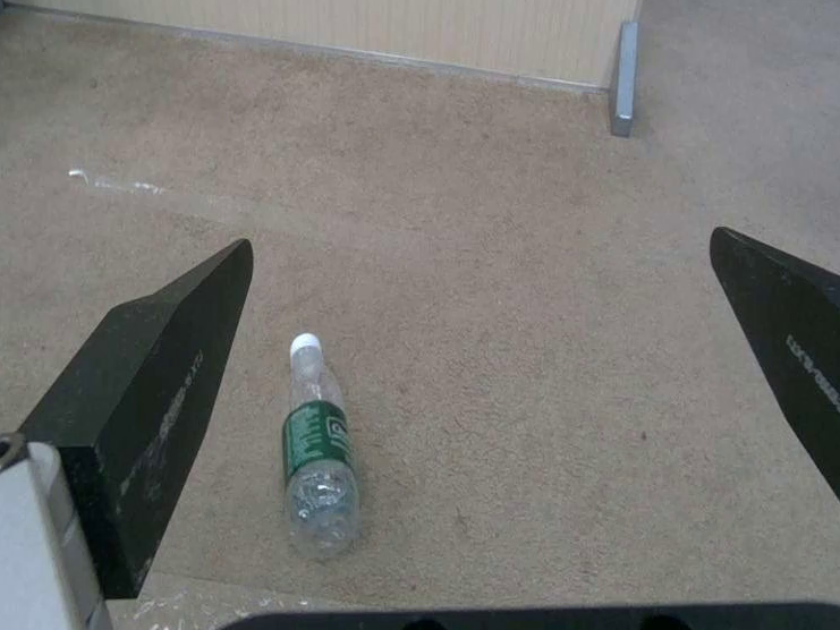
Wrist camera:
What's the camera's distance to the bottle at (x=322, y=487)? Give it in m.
The bottle at (x=322, y=487) appears at a camera distance of 0.445 m.
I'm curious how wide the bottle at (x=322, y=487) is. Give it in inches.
For the bottle at (x=322, y=487), the width is 2.2 in.
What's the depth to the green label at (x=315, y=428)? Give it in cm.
The distance between the lens and the green label at (x=315, y=428) is 47.5 cm.
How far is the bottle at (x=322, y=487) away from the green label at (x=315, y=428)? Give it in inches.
A string stretched from the bottle at (x=322, y=487) to the green label at (x=315, y=428) would measure 1.7 in.
